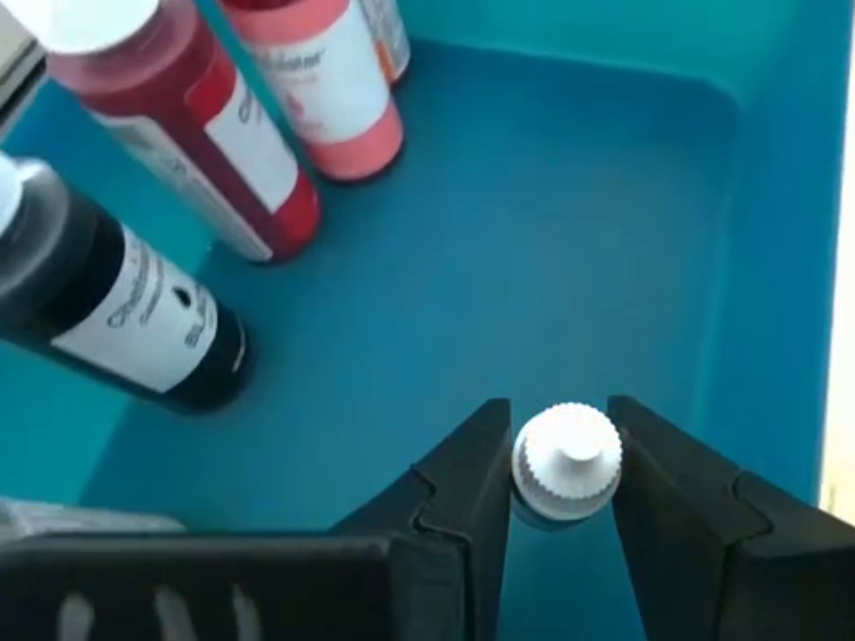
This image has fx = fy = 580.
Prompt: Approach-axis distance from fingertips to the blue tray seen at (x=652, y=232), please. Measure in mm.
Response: 91 mm

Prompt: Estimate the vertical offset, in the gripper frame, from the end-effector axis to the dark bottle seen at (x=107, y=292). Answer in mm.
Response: 20 mm up

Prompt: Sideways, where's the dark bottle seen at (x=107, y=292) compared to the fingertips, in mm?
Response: 96 mm to the left

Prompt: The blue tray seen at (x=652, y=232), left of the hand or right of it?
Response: right

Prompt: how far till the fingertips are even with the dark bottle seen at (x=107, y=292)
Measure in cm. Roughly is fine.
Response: 2 cm

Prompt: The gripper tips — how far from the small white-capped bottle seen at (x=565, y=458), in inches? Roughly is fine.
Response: 1 in

